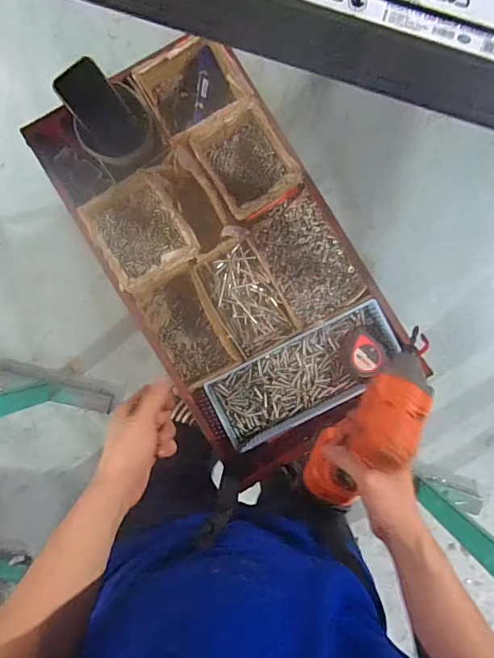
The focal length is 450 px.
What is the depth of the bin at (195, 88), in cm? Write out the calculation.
Opposite edges: (149, 107), (231, 57)
Real size ≈ 15.4 cm
Size in pixels = √((231 - 149)² + (107 - 57)²) = 96 px
Depth = focal length · real size / size in pixels = 450 · 15.4 / 96 = 72.2 cm
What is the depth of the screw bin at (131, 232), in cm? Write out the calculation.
Opposite edges: (112, 186), (166, 275)
Real size ≈ 16.5 cm
Size in pixels = √((166 - 112)² + (275 - 186)²) = 104 px
Depth = focal length · real size / size in pixels = 450 · 16.5 / 104 = 71.4 cm
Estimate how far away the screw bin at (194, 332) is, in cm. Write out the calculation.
Opposite edges: (160, 280), (210, 377)
Real size ≈ 17.7 cm
Size in pixels = √((210 - 160)² + (377 - 280)²) = 109 px
Depth = focal length · real size / size in pixels = 450 · 17.7 / 109 = 73.1 cm
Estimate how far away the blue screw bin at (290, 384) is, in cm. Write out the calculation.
Opposite edges: (219, 420), (393, 331)
Real size ≈ 31.1 cm
Size in pixels = √((393 - 219)² + (420 - 331)²) = 195 px
Depth = focal length · real size / size in pixels = 450 · 31.1 / 195 = 71.8 cm
